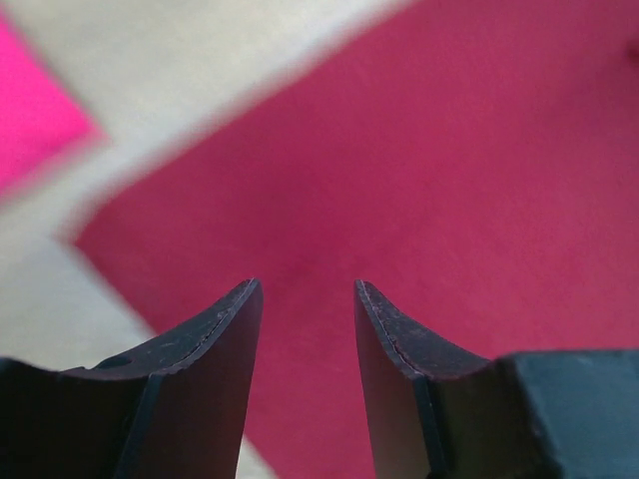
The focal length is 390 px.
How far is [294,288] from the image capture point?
0.260 meters

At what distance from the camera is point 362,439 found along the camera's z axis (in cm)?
28.5

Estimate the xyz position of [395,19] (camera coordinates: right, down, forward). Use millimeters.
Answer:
(49, -150, 257)

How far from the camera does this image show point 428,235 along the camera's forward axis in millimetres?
278

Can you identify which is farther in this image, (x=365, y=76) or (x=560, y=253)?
(x=560, y=253)

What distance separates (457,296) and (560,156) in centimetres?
13.4

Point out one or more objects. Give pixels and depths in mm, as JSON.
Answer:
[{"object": "red cloth", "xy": [419, 180], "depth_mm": 272}]

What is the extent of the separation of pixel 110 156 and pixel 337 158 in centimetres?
13.9

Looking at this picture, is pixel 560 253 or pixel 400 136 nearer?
pixel 400 136

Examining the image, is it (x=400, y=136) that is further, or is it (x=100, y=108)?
(x=400, y=136)

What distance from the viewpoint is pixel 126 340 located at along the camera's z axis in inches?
9.55

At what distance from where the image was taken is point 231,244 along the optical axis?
24.8 centimetres

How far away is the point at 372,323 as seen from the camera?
9.8 centimetres

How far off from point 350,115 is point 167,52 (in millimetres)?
118

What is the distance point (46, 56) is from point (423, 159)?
237 millimetres

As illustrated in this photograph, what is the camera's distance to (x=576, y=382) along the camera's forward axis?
3.3 centimetres

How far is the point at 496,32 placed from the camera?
27.2cm

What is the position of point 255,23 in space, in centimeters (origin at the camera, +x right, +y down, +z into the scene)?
(-4.1, -13.7, 23.9)
